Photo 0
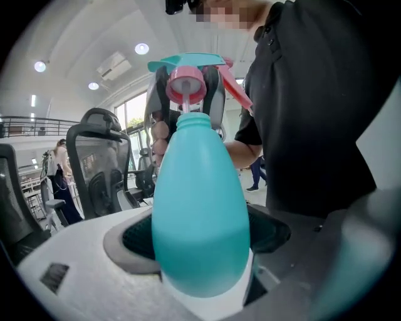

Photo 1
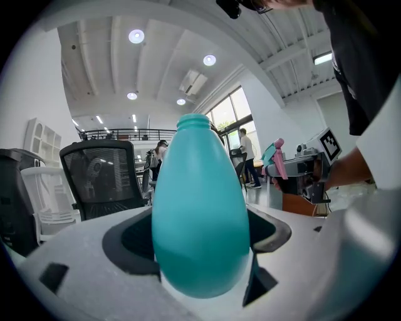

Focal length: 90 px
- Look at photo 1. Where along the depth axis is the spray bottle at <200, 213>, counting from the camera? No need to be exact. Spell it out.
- six centimetres
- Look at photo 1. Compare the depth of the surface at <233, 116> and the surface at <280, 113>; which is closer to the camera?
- the surface at <280, 113>
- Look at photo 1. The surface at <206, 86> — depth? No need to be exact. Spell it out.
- four hundred sixty-one centimetres
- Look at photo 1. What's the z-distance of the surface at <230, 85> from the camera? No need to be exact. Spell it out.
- three hundred eighty-three centimetres
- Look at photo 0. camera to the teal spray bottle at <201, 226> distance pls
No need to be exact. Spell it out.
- six centimetres
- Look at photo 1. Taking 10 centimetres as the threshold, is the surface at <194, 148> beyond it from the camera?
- no
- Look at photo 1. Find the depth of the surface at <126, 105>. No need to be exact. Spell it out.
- four hundred fifteen centimetres
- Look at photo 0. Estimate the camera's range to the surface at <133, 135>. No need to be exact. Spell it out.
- four hundred thirty-nine centimetres
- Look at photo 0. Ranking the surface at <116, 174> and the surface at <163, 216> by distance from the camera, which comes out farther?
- the surface at <116, 174>
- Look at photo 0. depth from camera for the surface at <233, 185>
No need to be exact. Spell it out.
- seven centimetres
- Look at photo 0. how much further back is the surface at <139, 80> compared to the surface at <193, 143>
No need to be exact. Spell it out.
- three hundred three centimetres
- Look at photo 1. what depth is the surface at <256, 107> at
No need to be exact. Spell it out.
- three hundred eighteen centimetres
